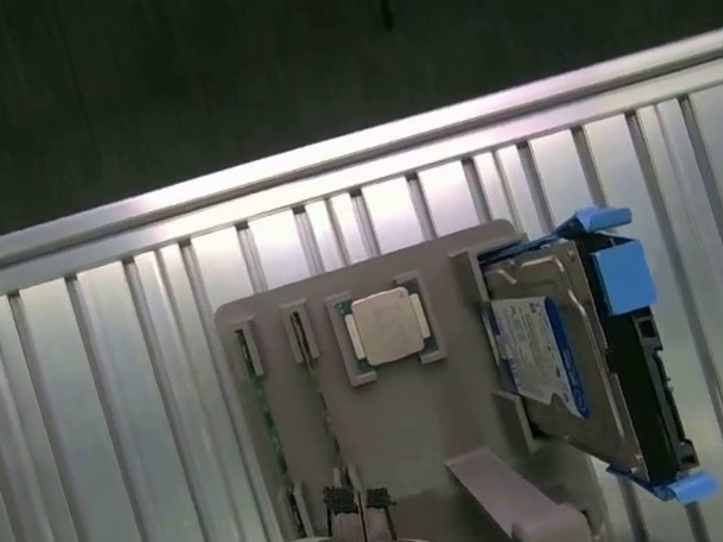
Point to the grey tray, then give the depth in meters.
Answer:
[429, 420], 0.359 meters

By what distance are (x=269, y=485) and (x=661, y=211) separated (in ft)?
1.07

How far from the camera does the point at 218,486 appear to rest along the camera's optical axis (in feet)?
1.15

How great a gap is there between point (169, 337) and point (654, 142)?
1.179ft

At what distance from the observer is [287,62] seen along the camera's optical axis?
1244 millimetres

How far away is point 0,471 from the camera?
33.9 cm

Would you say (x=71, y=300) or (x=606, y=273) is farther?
(x=71, y=300)

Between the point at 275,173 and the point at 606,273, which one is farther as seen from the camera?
the point at 275,173

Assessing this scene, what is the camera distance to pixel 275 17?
1.25m

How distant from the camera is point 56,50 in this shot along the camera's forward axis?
120.2 cm

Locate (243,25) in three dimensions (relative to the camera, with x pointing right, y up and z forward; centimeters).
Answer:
(-26.8, 55.0, 124.4)

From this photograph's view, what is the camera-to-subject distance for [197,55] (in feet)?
4.03

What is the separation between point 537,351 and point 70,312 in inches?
11.50

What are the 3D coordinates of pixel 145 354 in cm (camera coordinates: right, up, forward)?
(-14.4, -5.6, 35.4)

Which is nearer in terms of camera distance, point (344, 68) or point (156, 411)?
point (156, 411)

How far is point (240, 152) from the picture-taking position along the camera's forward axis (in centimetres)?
121.2

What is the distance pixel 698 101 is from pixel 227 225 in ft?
1.11

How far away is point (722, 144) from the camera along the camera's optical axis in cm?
40.1
